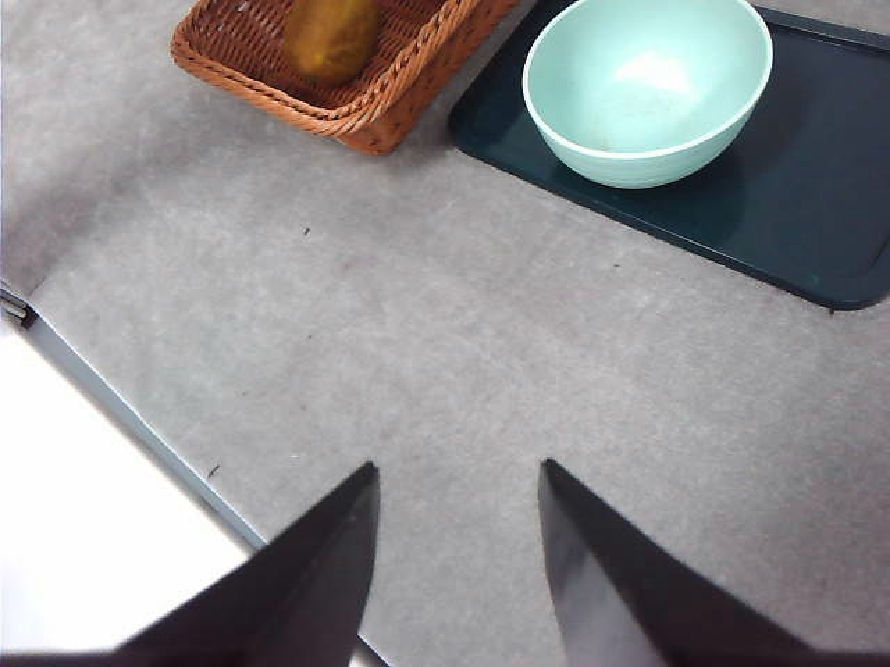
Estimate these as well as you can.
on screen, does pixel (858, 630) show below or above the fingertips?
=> In the 2D image, pixel (858, 630) is below the fingertips.
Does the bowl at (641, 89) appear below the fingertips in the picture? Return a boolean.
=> False.
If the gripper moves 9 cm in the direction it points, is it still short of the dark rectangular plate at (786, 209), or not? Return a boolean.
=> true
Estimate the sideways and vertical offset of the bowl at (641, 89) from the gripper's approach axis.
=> The sideways and vertical offset from the gripper's axis to the bowl at (641, 89) is 10.9 cm right and 7.1 cm up.
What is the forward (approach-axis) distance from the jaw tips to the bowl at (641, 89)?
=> The forward distance from the fingertips along the approach axis to the bowl at (641, 89) is 29.3 cm.
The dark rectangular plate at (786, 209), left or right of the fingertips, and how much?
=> The left/right displacement of the dark rectangular plate at (786, 209) relative to the tool tip is 16.9 cm right.
